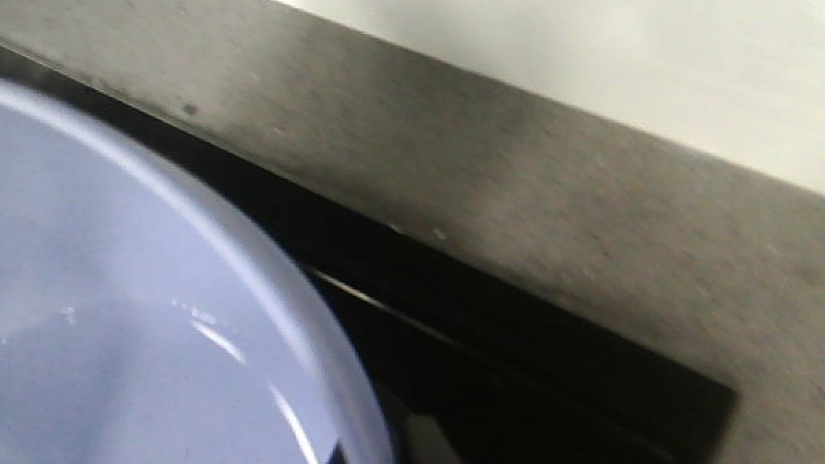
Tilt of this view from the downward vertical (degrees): 27
